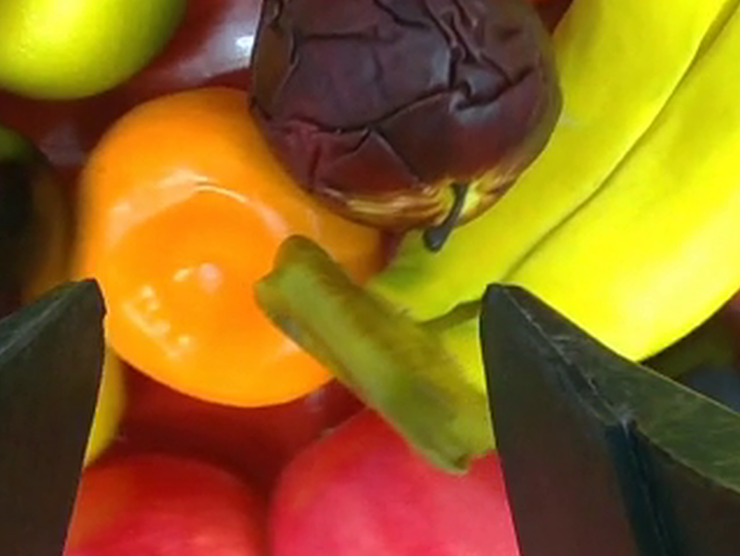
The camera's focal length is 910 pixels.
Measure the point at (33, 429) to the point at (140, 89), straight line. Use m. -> 0.168 m
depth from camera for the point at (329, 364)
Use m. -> 0.180 m
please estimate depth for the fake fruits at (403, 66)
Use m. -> 0.163 m
